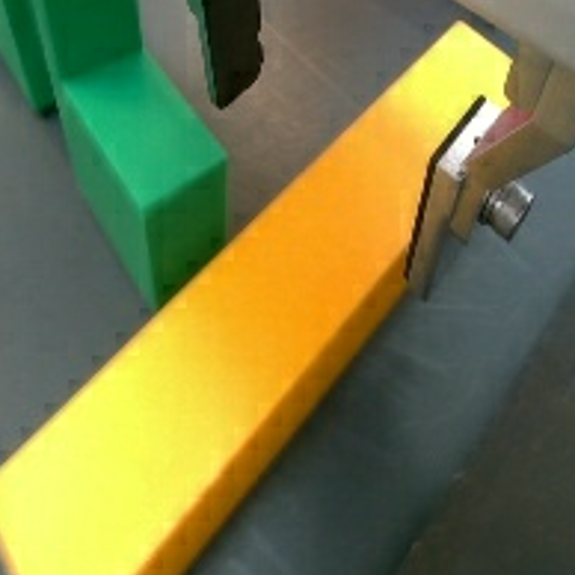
What's the z-distance of the surface at [511, 434] from the camera in inches? A rough figure will do.
Answer:
6
For this photo, is the surface at [87, 54] or the surface at [517, 137] closer to the camera?
Answer:
surface at [517, 137]
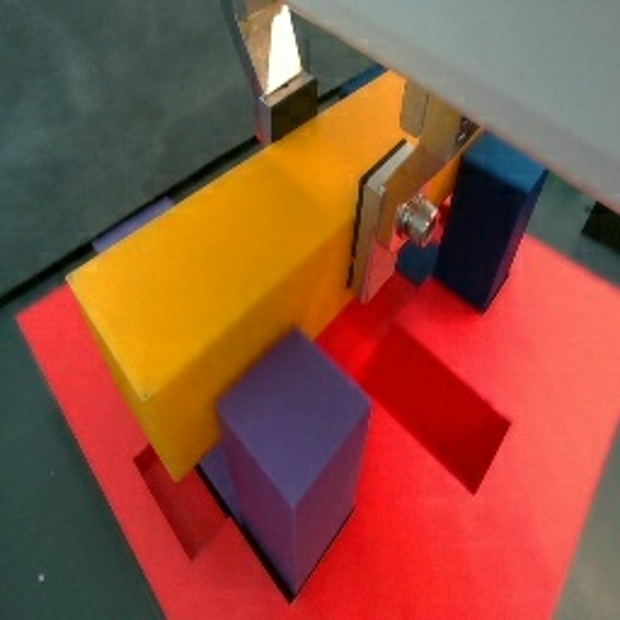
What's the z-distance of the surface at [20, 395] from the camera in inches? A rough figure will do.
Answer:
9
